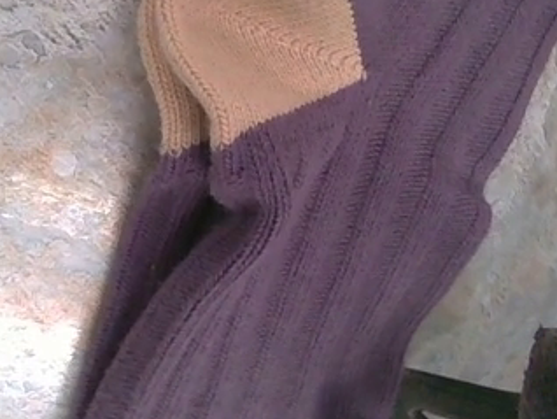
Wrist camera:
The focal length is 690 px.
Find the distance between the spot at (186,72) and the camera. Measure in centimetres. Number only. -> 11.6
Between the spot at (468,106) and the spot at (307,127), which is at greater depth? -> spot at (468,106)
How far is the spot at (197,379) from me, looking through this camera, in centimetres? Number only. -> 15.4
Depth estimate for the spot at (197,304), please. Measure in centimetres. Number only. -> 13.9
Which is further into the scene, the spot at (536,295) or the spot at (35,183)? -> spot at (536,295)
